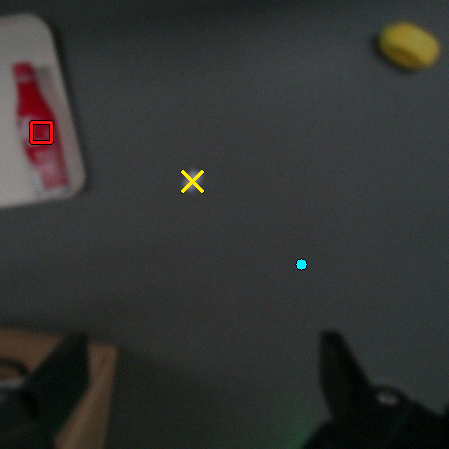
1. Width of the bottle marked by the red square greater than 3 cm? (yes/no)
yes
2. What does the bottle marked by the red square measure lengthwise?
19.1 cm
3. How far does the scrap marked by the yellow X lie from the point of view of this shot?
62.1 cm
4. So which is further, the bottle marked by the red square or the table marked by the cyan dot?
the table
